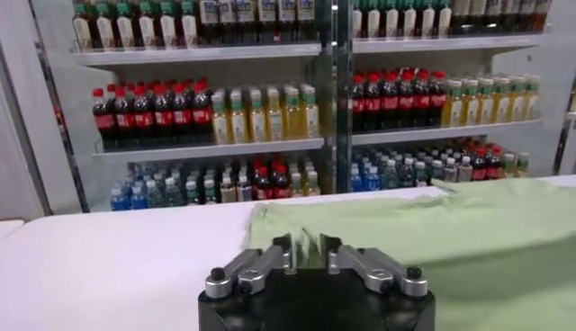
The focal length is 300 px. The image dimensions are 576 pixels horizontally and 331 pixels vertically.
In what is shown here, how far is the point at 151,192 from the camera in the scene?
1.154m

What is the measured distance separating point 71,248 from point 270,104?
2.843ft

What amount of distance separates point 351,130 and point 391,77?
298 millimetres

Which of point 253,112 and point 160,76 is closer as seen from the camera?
point 253,112

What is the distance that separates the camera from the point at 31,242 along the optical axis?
1.292 feet

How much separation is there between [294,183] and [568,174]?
108.7 centimetres

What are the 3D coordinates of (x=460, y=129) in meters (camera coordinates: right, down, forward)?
(0.718, -0.168, 1.231)

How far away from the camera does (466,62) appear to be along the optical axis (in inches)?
59.70

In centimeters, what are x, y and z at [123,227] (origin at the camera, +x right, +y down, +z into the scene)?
(-23.6, 8.1, 42.3)

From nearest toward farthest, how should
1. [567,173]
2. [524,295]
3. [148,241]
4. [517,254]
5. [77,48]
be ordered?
[524,295] → [517,254] → [148,241] → [77,48] → [567,173]

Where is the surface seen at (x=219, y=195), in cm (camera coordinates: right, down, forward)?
(-28.5, 10.4, 122.6)

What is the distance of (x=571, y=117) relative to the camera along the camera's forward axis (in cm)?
112.5

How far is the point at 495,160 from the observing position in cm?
129.8

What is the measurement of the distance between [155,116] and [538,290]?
3.763 ft

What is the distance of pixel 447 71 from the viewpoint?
1517mm

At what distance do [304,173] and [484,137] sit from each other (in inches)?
38.90

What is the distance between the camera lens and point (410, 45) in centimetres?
113.7

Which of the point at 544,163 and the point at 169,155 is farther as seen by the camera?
the point at 544,163

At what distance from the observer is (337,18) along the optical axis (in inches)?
38.60

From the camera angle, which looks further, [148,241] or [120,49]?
[120,49]

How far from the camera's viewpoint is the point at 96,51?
102.1 cm

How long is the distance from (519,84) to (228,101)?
1.214 metres

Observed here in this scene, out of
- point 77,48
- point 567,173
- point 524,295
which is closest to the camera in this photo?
point 524,295
